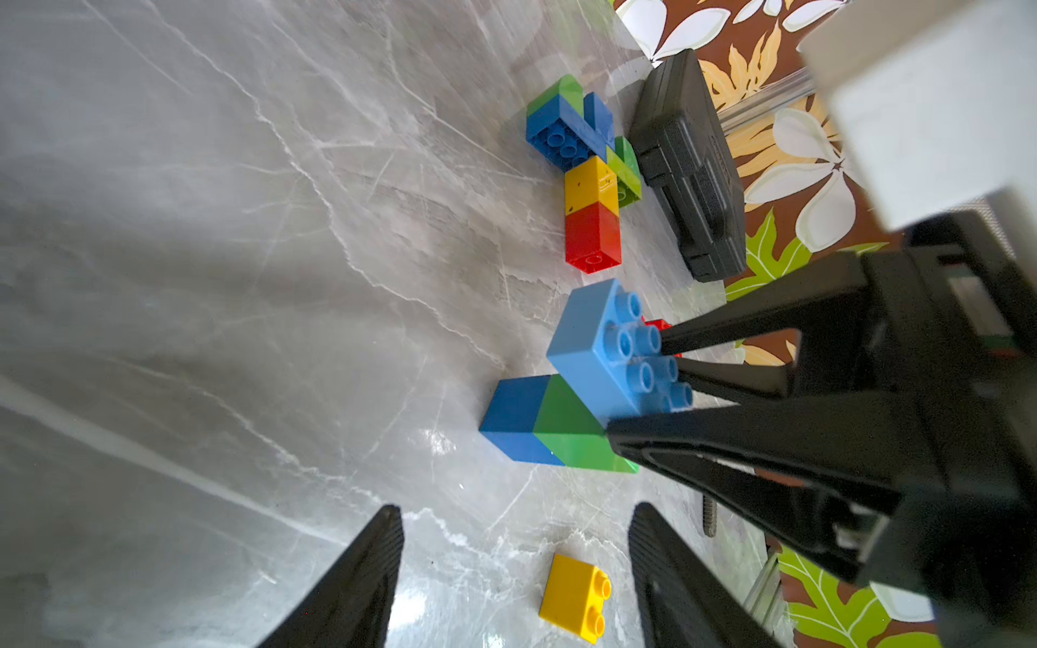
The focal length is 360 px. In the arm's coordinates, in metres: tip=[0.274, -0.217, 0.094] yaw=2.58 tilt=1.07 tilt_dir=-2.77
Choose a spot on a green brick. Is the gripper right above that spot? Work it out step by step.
Green brick: at (566, 426)
Where the gripper would land: (368, 497)
Offset right in the picture ≈ 0.058 m
Offset up in the picture ≈ 0.026 m
Picture right, in the arm's axes = (cos(yaw), sin(yaw)) = (cos(2.58), sin(2.58)) = (-0.846, 0.533)
Picture up, in the arm's axes = (-sin(yaw), cos(yaw)) = (-0.533, -0.846)
Move = offset right × picture right + offset up × picture up = 0.058 × (-0.846, 0.533) + 0.026 × (-0.533, -0.846) = (-0.063, 0.009) m
New position = tip + move = (0.274, -0.217) + (-0.063, 0.009) = (0.211, -0.208) m
Length of the move = √((-0.063)² + 0.009²) = 0.064 m
Lined up (within 0.02 m)? 0.064 ≥ 0.02, so no
